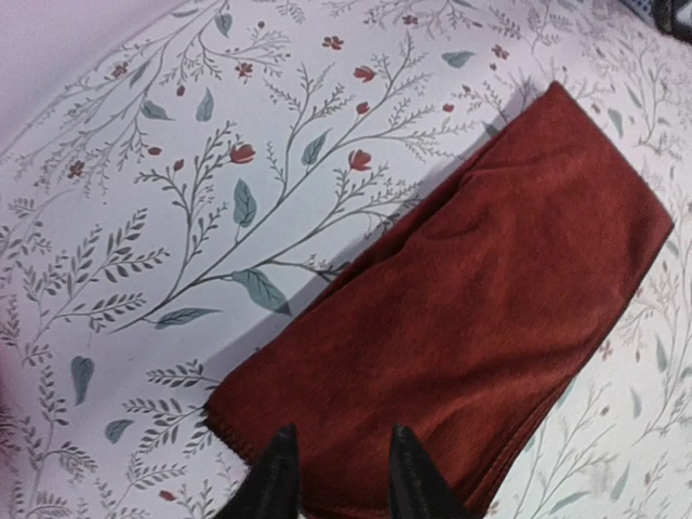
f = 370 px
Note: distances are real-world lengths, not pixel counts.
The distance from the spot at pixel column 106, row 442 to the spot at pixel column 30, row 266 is 13.0 cm.
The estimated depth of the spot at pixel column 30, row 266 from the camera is 19.2 cm.
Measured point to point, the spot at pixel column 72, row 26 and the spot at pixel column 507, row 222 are 36.3 cm apart.
